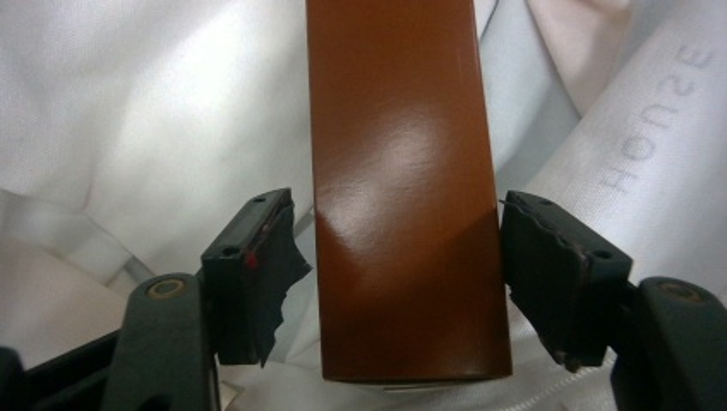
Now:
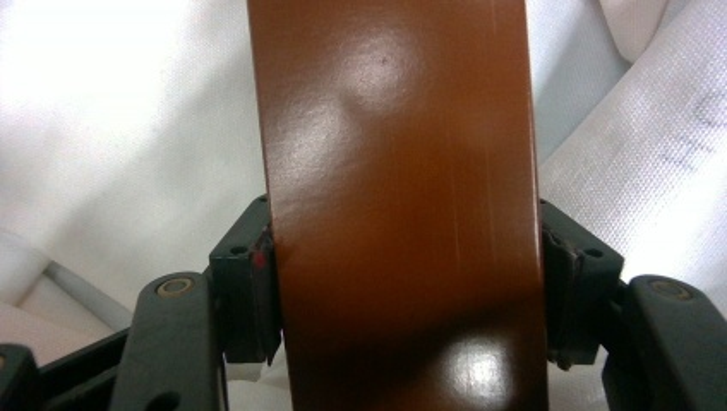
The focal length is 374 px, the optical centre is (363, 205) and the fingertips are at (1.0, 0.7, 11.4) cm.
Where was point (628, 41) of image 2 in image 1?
[582, 103]
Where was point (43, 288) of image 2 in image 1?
[123, 277]
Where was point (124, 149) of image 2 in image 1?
[199, 172]
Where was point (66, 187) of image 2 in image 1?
[154, 199]
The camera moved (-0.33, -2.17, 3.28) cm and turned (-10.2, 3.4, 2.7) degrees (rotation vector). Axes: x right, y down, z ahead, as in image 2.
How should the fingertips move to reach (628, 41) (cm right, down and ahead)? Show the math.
Match in image 1: (582, 103)
Lens distortion: small
With the camera's turn undone = (582, 103) rotated by (10.2, -3.4, -2.7) degrees = (560, 21)
Shift in x = 560 - 628 = -68 px
Pixels from centre = 560 - 363 = 197 px
Depth = (focal length * move right - pixels from centre * move ahead) / shift = (374 * (-0.33) - 197 * 3.28) / (-68) = (-123.42 - 646.16) / (-68) = -769.58 / (-68) = 11.3 cm
Right of the camera = (x - centre x) * depth / focal length = (628 - 363) * 11.3 / 374 = 8.0 cm
Down from the camera = (y - centre y) * depth / focal length = (41 - 205) * 11.3 / 374 = -5.0 cm
Offset = (right, down, depth) - fingertips = (8.0, -5.0, 11.3) - (1.0, 0.7, 11.4) = (7.0, -5.7, -0.1) cm
If I closed now, would that point be between the fingertips? no
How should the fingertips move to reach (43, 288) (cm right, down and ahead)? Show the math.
Match in image 1: (123, 277)
Lens distortion: small
With the camera's turn undone = (123, 277) rotated by (10.2, -3.4, -2.7) degrees = (98, 223)
Shift in y = 223 - 288 = -65 px
Pixels from centre = 223 - 205 = 18 px
Depth = (focal length * move down - pixels from centre * move ahead) / shift = (374 * (-2.17) - 18 * 3.28) / (-65) = (-811.58 - 59.04) / (-65) = -870.62 / (-65) = 13.4 cm
Right of the camera = (x - centre x) * depth / focal length = (43 - 363) * 13.4 / 374 = -11.5 cm
Down from the camera = (y - centre y) * depth / focal length = (288 - 205) * 13.4 / 374 = 3.0 cm
Offset = (right, down, depth) - fingertips = (-11.5, 3.0, 13.4) - (1.0, 0.7, 11.4) = (-12.5, 2.3, 2.0) cm
If I closed now, would that point be between the fingertips? no
